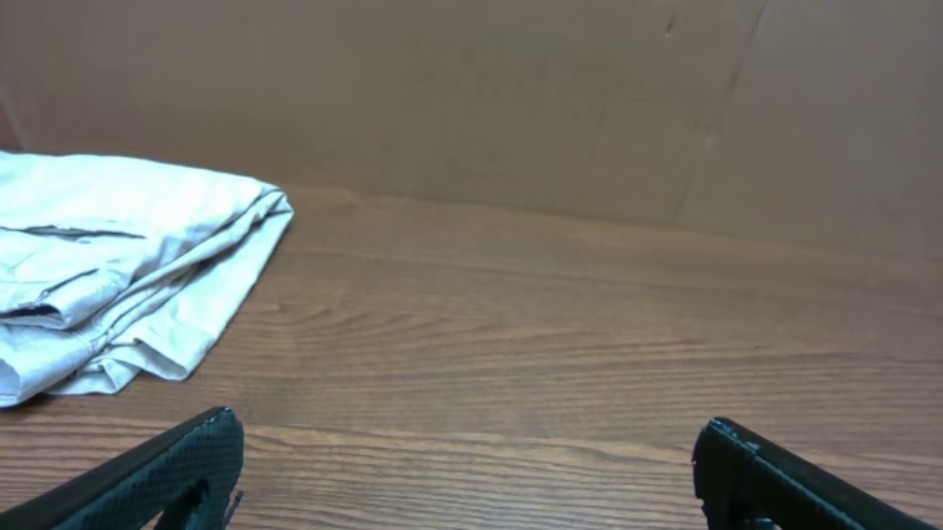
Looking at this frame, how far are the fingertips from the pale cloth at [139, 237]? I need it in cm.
36.1
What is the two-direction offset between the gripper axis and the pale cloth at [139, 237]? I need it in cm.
left: 24.9, then down: 6.4
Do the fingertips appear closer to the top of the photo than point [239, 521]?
yes
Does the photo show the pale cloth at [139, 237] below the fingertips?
no
